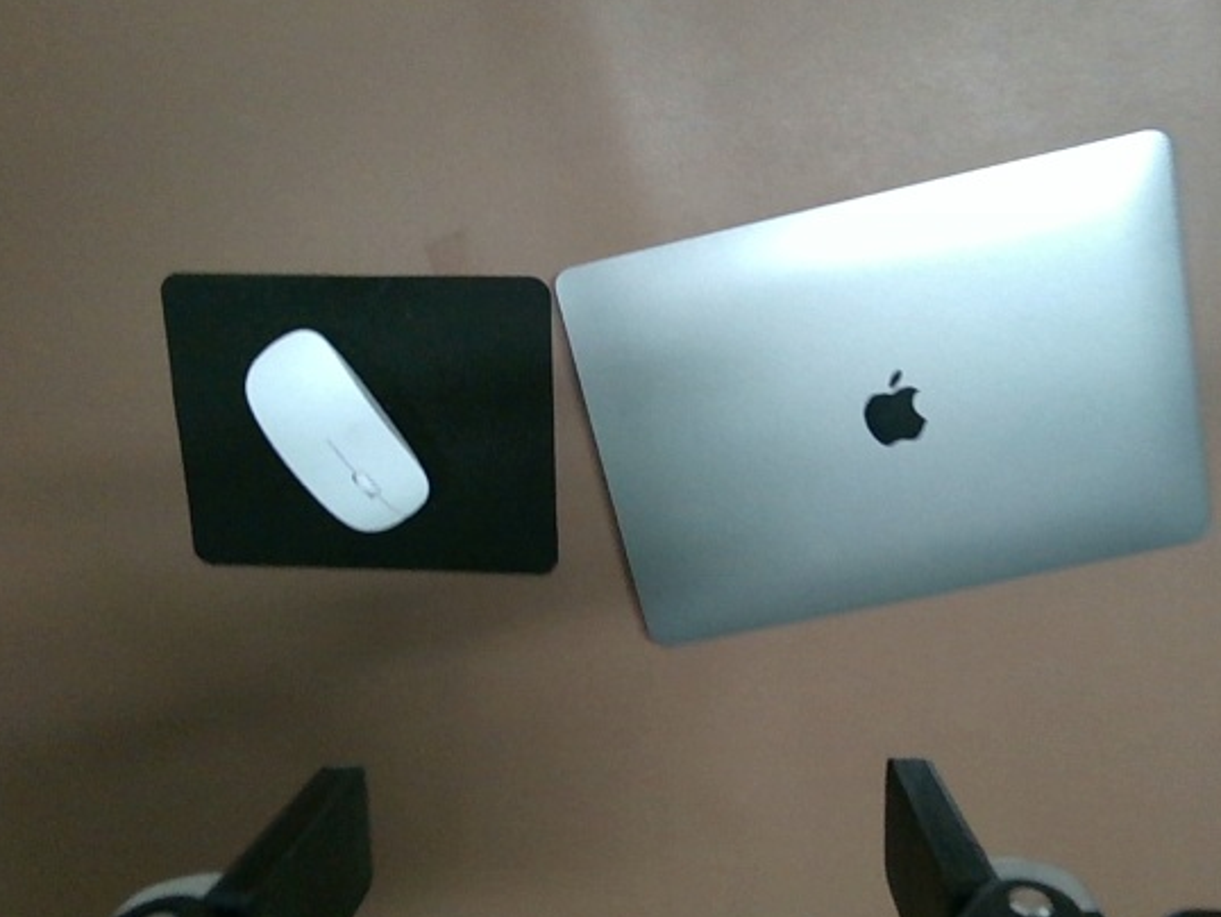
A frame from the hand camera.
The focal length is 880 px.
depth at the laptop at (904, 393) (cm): 45
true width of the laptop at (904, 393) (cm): 21
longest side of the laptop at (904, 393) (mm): 305
